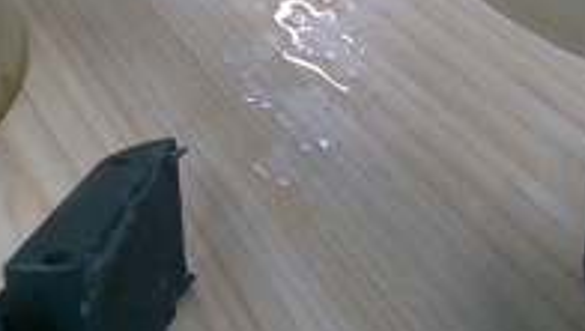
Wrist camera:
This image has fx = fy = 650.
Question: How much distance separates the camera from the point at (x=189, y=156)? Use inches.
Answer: Depth: 4.6 inches.

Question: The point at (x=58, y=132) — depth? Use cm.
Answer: Roughly 12.1 centimeters from the viewpoint.

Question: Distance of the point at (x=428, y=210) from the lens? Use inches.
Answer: Somewhere near 4.3 inches.

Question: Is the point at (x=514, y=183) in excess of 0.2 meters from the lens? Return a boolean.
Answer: false

